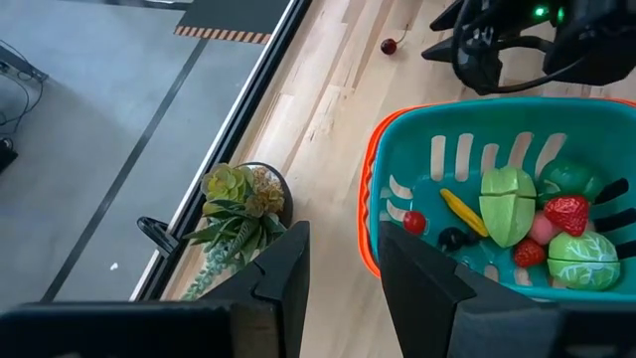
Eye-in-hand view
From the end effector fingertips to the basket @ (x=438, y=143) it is 10.3 inches.
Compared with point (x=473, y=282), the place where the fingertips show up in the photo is higher.
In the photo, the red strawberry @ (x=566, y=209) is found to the right of the gripper.
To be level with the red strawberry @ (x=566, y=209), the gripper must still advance 5.9 inches.
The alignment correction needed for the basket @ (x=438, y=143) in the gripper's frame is 4.5 inches right and 0.9 inches down.
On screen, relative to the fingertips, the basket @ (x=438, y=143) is higher.
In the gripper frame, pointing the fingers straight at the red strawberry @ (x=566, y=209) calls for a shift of 7.8 inches right and 2.3 inches down.
